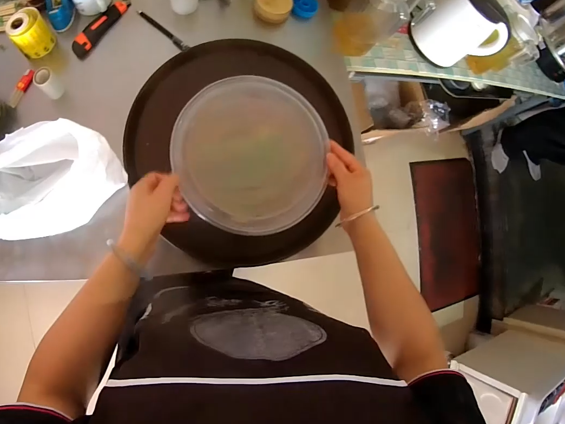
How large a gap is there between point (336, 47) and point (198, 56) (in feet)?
0.93

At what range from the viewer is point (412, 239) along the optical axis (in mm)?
1493

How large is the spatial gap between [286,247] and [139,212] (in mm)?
249

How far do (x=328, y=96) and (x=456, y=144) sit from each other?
1.31 meters

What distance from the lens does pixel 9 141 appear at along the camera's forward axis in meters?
0.35

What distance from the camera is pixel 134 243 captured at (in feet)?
1.14

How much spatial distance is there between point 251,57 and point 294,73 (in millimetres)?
82

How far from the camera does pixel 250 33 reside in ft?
2.03

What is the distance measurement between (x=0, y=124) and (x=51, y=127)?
0.25 m

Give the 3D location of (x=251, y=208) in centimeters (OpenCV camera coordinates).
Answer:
(-4.4, -0.5, 47.6)

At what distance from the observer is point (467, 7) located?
0.53m

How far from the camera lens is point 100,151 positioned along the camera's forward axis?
374 millimetres

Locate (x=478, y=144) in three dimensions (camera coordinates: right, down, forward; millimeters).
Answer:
(1017, -318, 1461)

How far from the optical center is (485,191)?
4.969ft

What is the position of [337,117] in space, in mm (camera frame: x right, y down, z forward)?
(104, -169, 584)

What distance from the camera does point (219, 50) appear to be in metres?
0.52

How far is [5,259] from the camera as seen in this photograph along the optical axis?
44.7 cm
